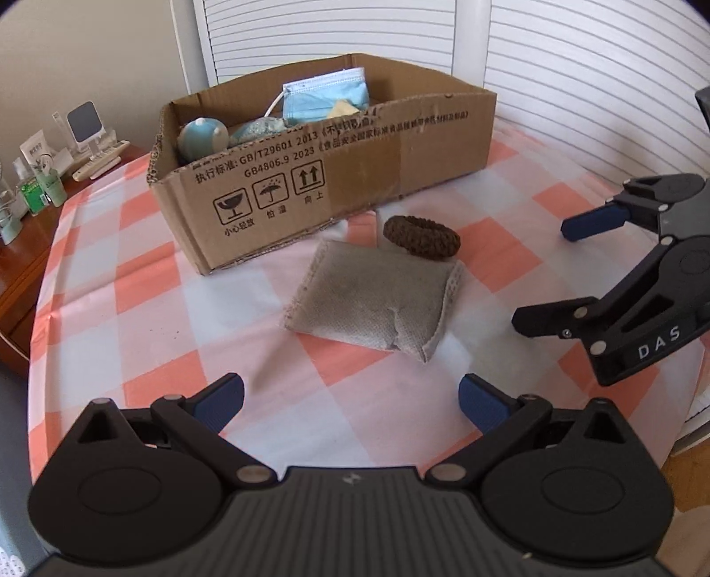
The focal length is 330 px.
Estimate the distance between the camera and the surface at [514, 105].
=> Approx. 15.0 inches.
The surface at [103, 171]: how much farther than the surface at [381, 382]?
=> Approx. 12.4 inches.
Order the surface at [490, 301] and the surface at [611, 137] by distance to the camera: which is closest?
=> The surface at [490, 301].
Could you estimate how far the surface at [424, 100] is from the camera?
=> Approx. 7.3 inches.
Say the depth of the surface at [154, 334].
=> Approx. 7.1 inches.
Using depth, how far is the surface at [154, 334] from the surface at [611, 137]?
=> Approx. 21.8 inches.
